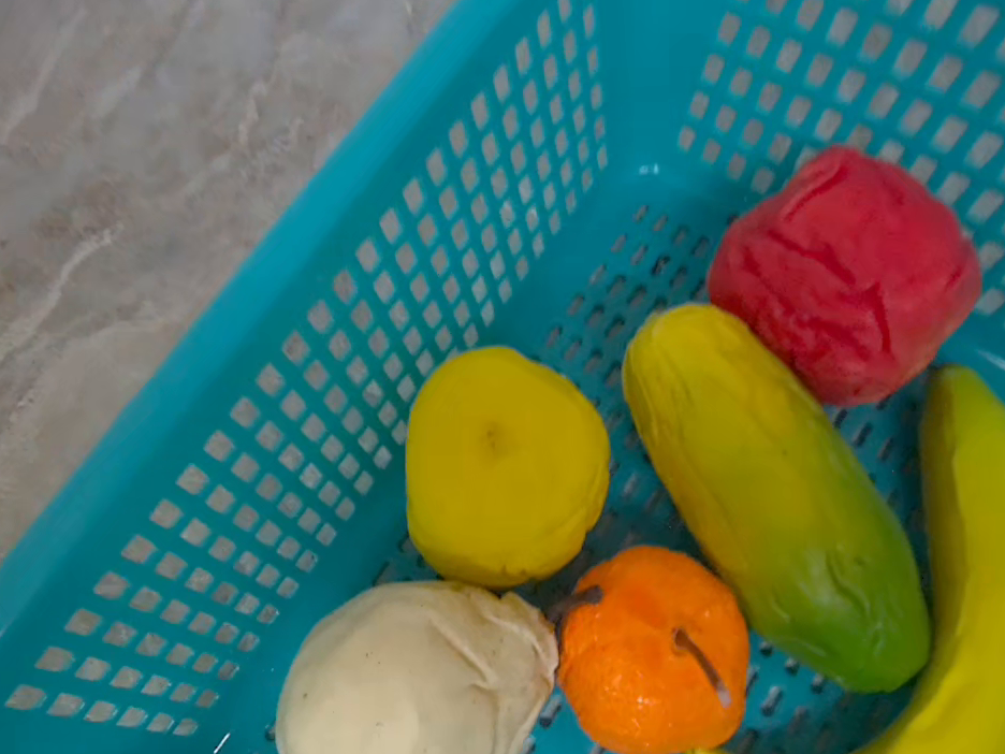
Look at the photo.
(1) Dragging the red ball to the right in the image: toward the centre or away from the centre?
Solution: Away from the centre
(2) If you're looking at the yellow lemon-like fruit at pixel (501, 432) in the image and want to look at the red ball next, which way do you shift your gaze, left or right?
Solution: Right
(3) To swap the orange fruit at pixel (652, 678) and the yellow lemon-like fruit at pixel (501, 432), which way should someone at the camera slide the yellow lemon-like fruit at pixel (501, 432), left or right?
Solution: Right
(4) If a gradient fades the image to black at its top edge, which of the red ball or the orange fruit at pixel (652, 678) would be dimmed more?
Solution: The red ball
